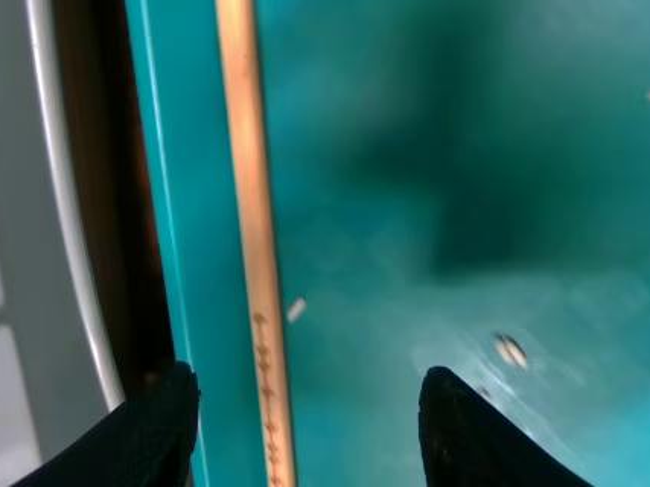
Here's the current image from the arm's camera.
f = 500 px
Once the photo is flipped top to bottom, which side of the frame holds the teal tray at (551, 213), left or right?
right

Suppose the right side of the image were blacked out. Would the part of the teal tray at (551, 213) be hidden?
yes

